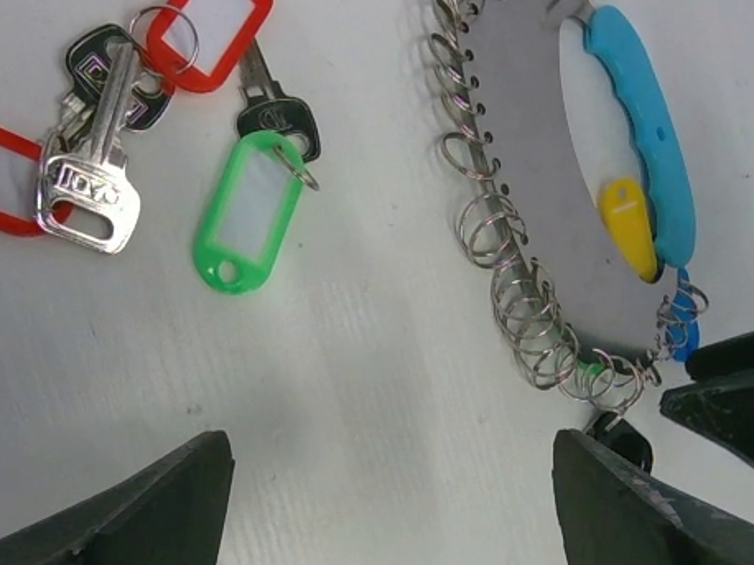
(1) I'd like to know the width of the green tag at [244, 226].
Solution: 2.2 cm, roughly.
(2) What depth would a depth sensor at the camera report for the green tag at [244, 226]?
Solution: Somewhere near 18.0 cm.
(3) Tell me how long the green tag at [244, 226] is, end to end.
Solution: About 4.9 cm.
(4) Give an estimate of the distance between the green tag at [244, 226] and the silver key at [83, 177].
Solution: Around 4.3 cm.
